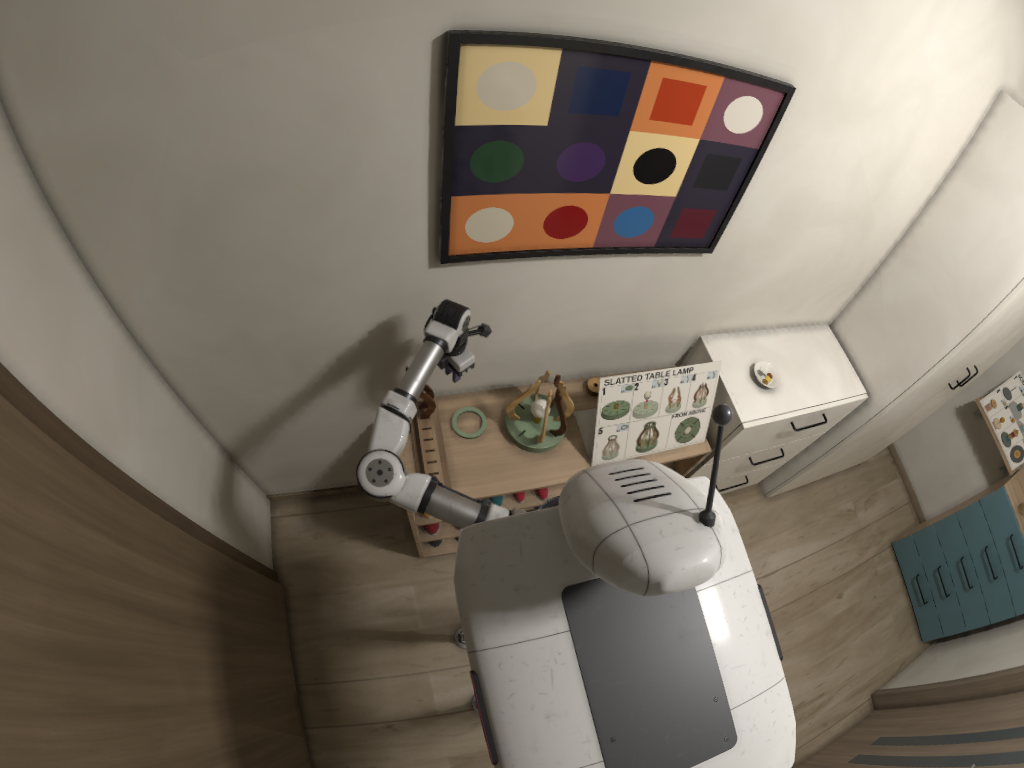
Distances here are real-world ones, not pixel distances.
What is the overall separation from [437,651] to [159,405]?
1.361 metres

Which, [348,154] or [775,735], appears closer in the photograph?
[775,735]

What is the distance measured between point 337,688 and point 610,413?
1.498 meters

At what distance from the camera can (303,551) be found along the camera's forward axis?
1820 mm

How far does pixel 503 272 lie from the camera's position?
1.086 m

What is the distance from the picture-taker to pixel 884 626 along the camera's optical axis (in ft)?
6.047

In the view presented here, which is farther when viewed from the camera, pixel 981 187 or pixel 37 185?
pixel 981 187

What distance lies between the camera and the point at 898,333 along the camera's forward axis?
4.406ft

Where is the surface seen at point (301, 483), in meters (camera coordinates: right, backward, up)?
(-0.883, -1.840, -0.417)

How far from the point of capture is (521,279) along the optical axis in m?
1.120

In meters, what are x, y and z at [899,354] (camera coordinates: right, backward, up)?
(1.427, -1.350, 0.109)

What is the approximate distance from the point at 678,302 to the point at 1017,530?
214.7 cm

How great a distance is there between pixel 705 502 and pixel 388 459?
0.560m

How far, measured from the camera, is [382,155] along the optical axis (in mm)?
754

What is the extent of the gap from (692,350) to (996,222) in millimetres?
1186

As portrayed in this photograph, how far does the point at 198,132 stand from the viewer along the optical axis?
0.598 m

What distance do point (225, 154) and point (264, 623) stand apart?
1507 millimetres

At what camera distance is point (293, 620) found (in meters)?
1.655

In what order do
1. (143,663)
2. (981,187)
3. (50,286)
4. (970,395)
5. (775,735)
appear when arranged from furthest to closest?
(970,395)
(981,187)
(143,663)
(50,286)
(775,735)

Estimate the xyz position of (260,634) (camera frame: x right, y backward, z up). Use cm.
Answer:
(-86.8, -133.1, -86.4)

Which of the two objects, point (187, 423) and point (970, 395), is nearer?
point (187, 423)

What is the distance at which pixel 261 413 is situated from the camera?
52.80 inches

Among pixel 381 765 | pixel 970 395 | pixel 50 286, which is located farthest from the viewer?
pixel 970 395
